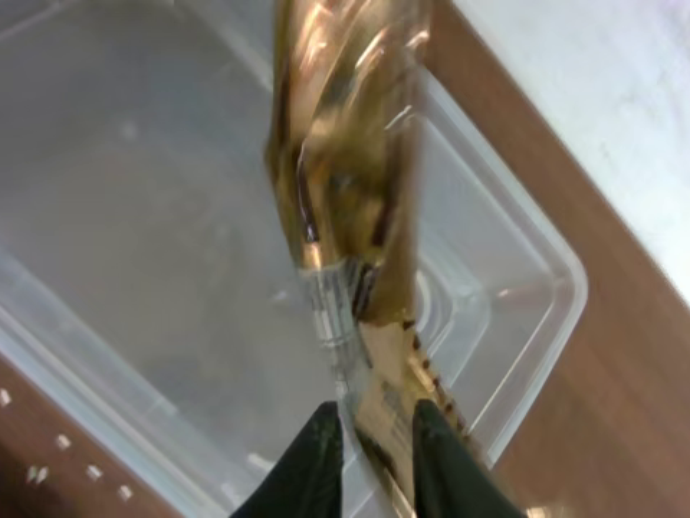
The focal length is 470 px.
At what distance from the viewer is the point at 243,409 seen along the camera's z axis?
257 millimetres

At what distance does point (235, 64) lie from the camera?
0.975 ft

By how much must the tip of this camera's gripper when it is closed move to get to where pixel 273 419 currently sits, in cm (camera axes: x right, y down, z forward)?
(-4.5, 5.5, 16.6)

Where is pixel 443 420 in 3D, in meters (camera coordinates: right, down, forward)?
(0.017, 0.028, 0.081)

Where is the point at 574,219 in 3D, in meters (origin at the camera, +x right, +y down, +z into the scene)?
(0.189, -0.033, 0.370)

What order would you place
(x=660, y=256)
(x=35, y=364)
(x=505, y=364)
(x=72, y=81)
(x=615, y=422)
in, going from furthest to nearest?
(x=660, y=256) > (x=615, y=422) > (x=505, y=364) > (x=72, y=81) > (x=35, y=364)

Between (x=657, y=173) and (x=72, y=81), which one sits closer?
(x=72, y=81)

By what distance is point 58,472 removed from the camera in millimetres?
229

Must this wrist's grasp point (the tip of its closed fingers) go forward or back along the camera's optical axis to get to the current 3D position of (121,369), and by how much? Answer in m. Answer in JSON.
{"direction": "forward", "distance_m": 0.149}

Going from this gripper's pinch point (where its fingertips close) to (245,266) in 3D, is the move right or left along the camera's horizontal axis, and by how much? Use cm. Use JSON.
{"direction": "left", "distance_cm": 6.3}

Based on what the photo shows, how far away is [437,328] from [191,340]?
15.1 cm

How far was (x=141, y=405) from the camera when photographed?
0.798 feet

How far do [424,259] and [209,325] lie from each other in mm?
143

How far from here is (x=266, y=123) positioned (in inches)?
11.65

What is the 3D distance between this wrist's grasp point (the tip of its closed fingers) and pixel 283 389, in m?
0.180

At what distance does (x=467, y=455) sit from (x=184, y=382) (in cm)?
21.2

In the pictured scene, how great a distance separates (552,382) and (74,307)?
0.308 m

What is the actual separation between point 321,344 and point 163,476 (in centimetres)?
10.4

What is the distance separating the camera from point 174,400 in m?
0.248

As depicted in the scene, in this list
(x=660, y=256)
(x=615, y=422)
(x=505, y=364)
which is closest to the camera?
(x=505, y=364)

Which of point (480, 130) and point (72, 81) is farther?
point (480, 130)

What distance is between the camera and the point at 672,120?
0.303m

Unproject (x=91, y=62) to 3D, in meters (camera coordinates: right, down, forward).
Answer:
(-0.140, -0.109, 0.269)

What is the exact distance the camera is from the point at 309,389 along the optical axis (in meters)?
0.270

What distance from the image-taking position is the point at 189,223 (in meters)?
0.269

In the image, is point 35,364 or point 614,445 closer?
point 35,364

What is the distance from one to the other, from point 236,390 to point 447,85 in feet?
0.864
